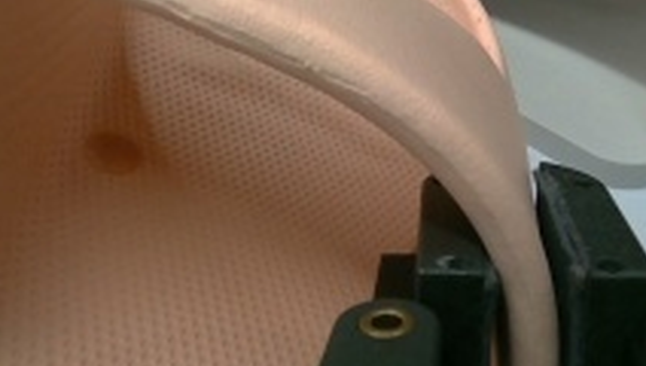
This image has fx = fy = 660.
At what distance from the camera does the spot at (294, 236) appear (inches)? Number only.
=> 6.7
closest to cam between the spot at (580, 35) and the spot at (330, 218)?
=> spot at (330, 218)
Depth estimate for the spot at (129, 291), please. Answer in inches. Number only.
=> 6.3
